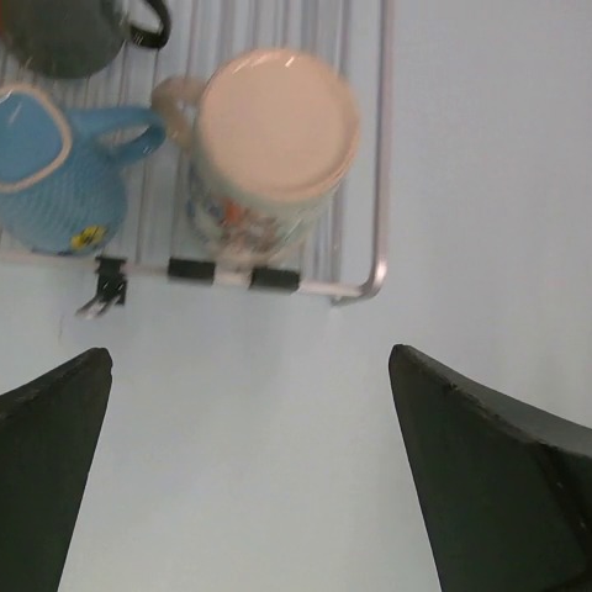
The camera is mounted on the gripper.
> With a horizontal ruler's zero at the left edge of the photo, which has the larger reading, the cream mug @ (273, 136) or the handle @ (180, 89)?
the cream mug
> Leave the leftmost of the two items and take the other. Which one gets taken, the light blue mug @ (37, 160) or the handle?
the handle
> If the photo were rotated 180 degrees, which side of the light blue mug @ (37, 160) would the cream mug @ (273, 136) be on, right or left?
left
